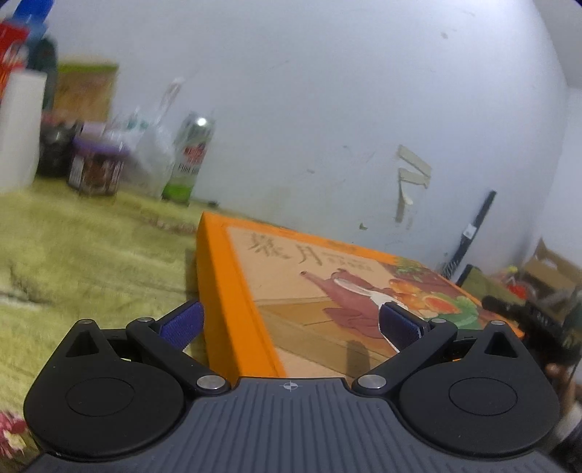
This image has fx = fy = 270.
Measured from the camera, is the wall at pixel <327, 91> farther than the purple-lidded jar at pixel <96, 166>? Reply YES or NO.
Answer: YES
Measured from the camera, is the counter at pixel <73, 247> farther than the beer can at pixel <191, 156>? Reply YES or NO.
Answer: NO
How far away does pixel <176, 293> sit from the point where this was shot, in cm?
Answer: Roughly 23 cm from the viewpoint.
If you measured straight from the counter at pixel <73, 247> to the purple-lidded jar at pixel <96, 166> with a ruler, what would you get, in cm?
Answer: 17 cm or so.
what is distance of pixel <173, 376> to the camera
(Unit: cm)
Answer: Pixel <173, 376> sits about 6 cm away.
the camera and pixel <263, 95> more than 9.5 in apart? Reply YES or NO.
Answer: YES
